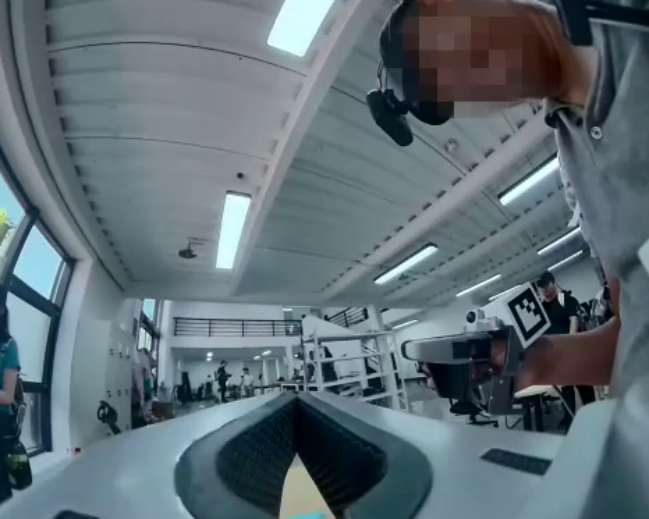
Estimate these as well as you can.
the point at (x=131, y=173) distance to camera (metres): 1.35
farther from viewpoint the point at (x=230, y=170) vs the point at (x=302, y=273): point at (x=302, y=273)
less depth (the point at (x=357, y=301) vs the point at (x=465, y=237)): point at (x=465, y=237)
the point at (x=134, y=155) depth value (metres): 1.24
